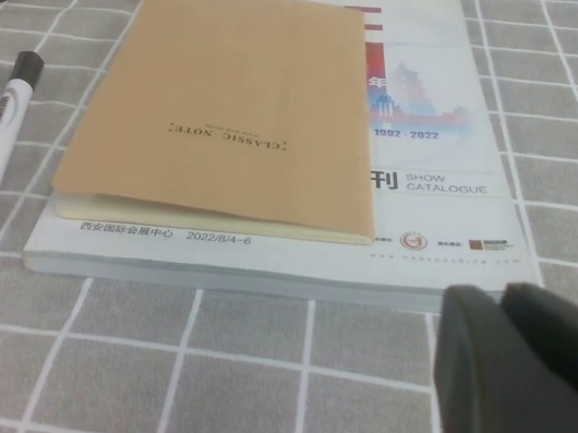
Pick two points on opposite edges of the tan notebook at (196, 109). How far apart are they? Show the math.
Actual span ≈ 14.1 cm
Edges: (92, 101), (367, 124)
Span in the image = √((367 − 92)² + (124 − 101)²) = 276 px
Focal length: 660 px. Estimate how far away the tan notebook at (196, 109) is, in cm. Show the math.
Depth = focal length × actual span ÷ span in the image = 660 × 14.1 ÷ 276 = 33.7 cm
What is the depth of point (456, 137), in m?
0.344
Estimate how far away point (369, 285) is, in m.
0.269
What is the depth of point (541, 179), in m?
0.336
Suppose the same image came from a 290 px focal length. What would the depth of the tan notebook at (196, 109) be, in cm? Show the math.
Depth = focal length × actual span ÷ span in the image = 290 × 14.1 ÷ 276 = 14.8 cm
